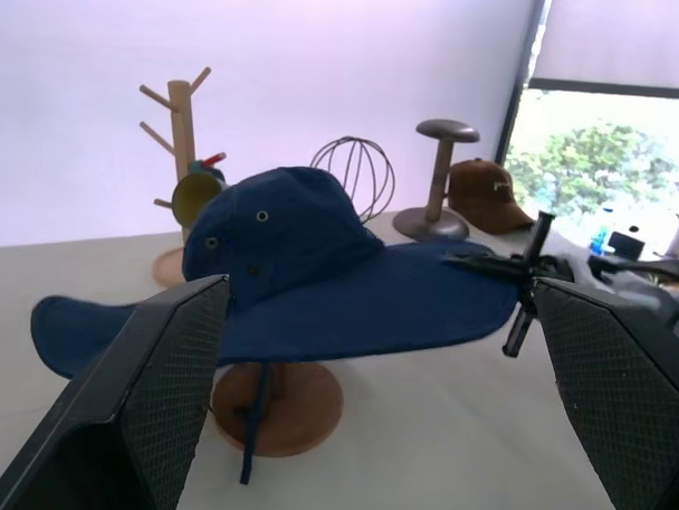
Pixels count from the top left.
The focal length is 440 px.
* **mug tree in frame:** 1.
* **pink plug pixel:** Pink plug not found.
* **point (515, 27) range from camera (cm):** 88.9
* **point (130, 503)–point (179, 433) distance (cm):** 1.3
